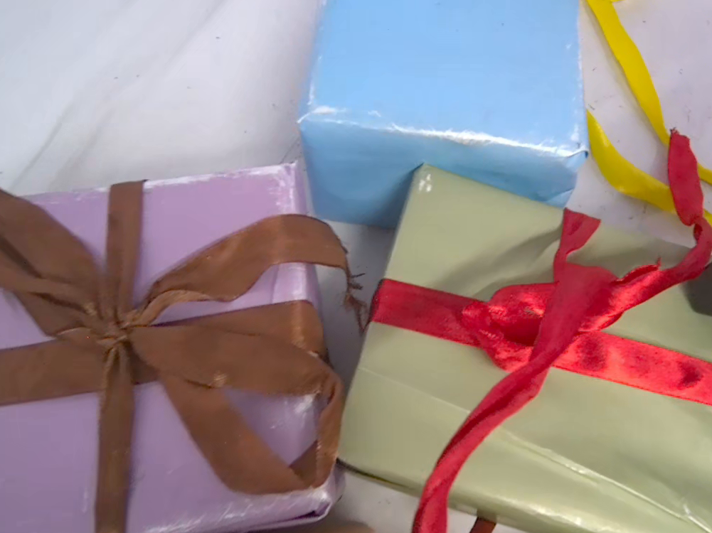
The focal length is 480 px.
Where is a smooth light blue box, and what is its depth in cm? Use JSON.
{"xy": [444, 73], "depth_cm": 22.0}
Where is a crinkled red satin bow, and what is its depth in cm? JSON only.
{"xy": [539, 325], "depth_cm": 19.6}
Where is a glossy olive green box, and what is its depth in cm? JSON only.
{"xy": [619, 470], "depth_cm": 18.4}
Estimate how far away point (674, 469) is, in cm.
18.5
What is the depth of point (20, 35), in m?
0.30
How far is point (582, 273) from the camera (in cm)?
20.6
